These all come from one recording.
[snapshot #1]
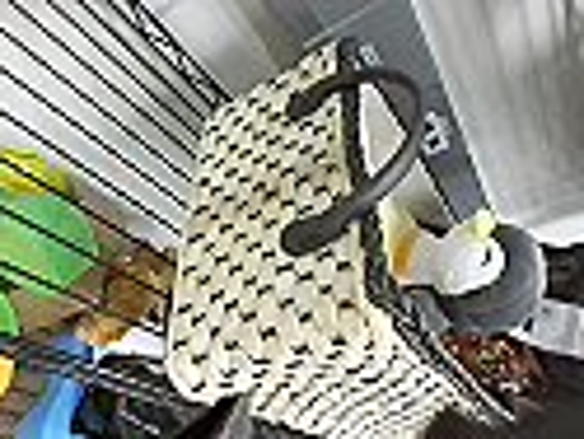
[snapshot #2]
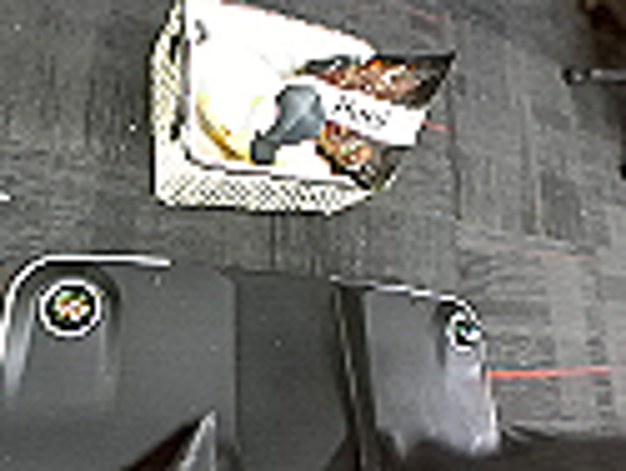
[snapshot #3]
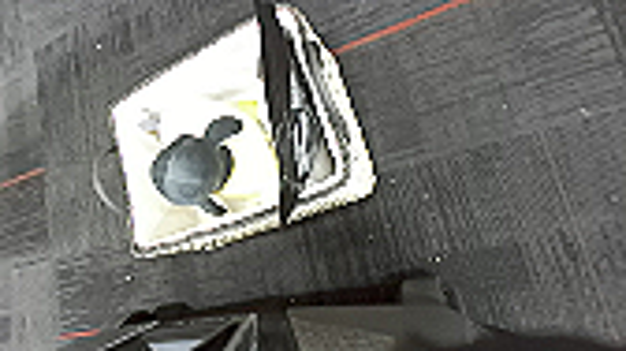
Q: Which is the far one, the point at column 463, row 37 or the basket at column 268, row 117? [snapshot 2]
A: the point at column 463, row 37
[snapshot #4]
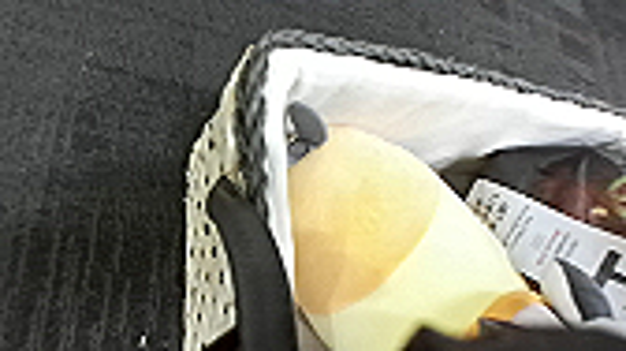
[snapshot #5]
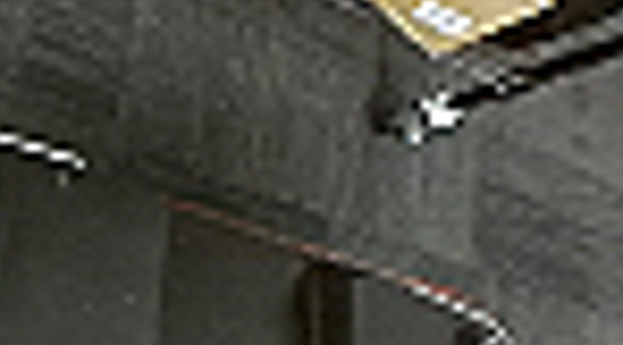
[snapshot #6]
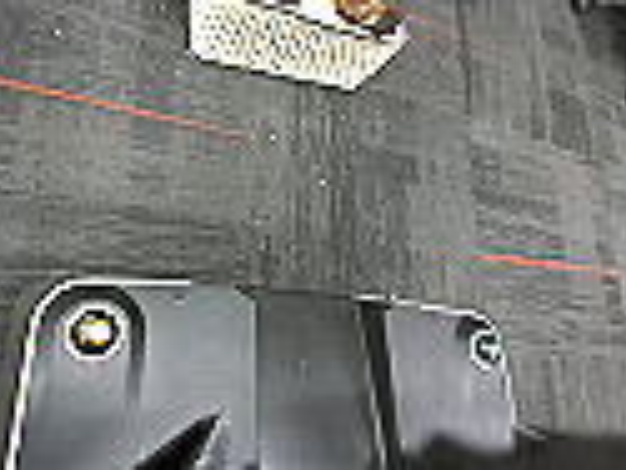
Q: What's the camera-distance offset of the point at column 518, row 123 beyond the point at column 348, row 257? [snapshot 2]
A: 18.2 inches
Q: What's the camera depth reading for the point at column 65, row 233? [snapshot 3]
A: 33.4 inches
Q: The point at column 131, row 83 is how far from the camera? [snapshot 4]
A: 11.1 inches
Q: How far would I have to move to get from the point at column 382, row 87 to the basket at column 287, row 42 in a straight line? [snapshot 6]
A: 13.5 inches
